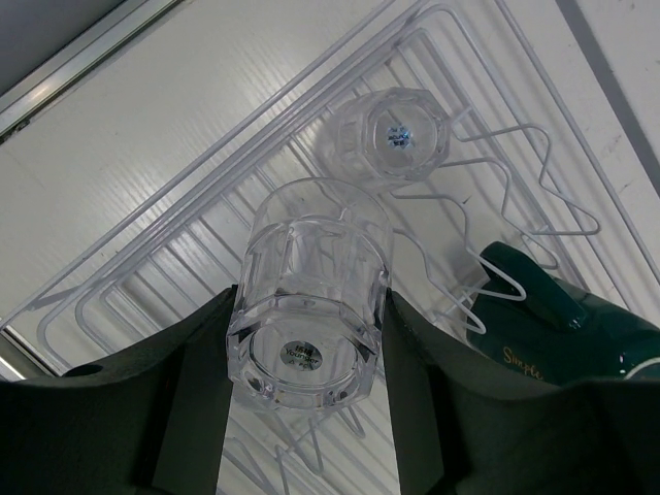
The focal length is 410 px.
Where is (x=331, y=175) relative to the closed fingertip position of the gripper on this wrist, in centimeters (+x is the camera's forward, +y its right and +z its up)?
(13.8, 0.8, 7.0)

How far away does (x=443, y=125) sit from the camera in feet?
0.67

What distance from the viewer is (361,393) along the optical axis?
5.26 inches

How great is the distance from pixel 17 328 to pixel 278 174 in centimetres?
20.7

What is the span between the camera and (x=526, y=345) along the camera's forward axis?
0.808ft

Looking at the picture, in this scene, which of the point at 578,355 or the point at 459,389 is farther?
the point at 578,355

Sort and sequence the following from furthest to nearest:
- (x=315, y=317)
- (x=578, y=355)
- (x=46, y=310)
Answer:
(x=46, y=310)
(x=578, y=355)
(x=315, y=317)

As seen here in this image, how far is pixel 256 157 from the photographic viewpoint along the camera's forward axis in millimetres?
278

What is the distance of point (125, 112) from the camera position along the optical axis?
0.849 ft

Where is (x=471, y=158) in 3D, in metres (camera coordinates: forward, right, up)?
(0.305, 0.109, 0.070)

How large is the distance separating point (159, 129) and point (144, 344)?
211 mm

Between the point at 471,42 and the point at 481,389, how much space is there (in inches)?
11.42

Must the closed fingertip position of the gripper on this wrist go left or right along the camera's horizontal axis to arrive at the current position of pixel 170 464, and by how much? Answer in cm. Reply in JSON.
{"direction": "left", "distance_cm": 2.6}

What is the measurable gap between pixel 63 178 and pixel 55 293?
7.8 centimetres

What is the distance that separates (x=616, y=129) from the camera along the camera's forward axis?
0.32 m

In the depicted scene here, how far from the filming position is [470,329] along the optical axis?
0.993 feet

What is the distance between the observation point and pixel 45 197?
0.26m

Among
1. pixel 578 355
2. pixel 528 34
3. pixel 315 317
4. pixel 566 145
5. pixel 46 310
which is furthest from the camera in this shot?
pixel 566 145

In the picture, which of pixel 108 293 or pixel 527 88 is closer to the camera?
pixel 108 293

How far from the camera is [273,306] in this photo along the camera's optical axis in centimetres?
12.1

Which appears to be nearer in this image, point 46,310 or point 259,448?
point 46,310

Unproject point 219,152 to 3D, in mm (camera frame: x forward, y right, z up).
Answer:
(273, -74, 67)

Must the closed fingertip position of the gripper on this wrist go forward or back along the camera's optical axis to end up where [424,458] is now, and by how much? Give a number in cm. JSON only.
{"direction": "back", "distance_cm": 6.6}

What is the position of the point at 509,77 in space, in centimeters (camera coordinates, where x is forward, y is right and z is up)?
(29.8, 13.5, 12.8)

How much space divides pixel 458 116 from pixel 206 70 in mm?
179

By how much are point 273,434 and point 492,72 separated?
32.3 centimetres

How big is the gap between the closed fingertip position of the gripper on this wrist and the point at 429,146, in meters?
0.11
